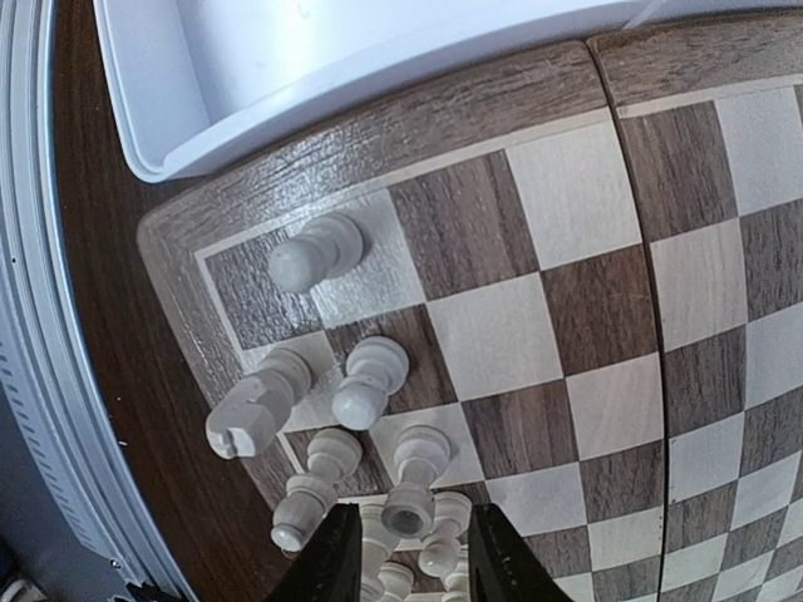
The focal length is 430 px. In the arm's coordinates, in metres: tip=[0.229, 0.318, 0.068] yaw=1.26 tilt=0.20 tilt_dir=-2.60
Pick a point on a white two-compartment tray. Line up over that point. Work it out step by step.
White two-compartment tray: at (216, 78)
Going straight down, the gripper lands at: (416, 519)
Gap right in the picture ≈ -0.072 m
Gap up in the picture ≈ 0.116 m
Picture right, in the arm's axes = (cos(yaw), sin(yaw)) = (cos(1.26), sin(1.26)) = (0.306, 0.952)
Picture up, in the arm's axes = (-sin(yaw), cos(yaw)) = (-0.952, 0.306)
Move = gap right · picture right + gap up · picture up = -0.072 · (0.306, 0.952) + 0.116 · (-0.952, 0.306) = (-0.132, -0.033) m
Target = tip + move = (0.229, 0.318) + (-0.132, -0.033) = (0.097, 0.285) m
Length of the move = √((-0.132)² + (-0.033)²) = 0.136 m
Lined up already (within 0.02 m)? 0.136 ≥ 0.02, so no
